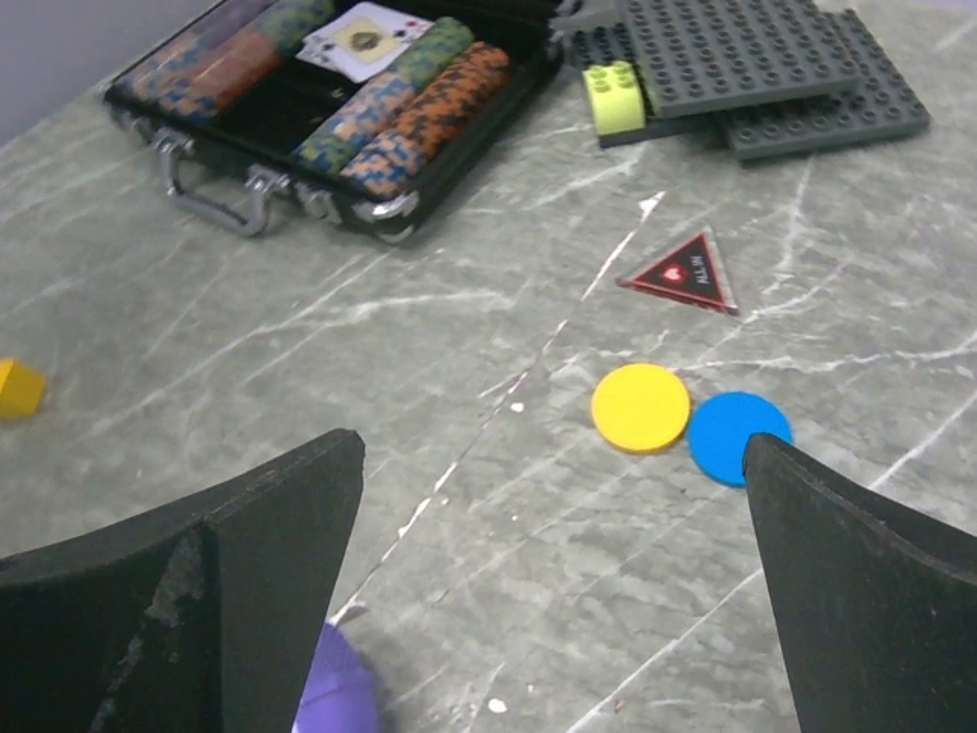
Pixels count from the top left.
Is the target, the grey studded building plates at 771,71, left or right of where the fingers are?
right
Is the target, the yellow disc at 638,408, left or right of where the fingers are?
right
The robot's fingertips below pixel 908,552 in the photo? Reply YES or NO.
NO
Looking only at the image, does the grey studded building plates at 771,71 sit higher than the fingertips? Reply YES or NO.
YES
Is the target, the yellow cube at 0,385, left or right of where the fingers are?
left
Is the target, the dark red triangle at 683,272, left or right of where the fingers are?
right
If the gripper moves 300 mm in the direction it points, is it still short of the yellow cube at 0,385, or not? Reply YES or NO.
NO
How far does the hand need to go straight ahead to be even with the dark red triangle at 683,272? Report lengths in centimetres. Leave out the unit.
20.8
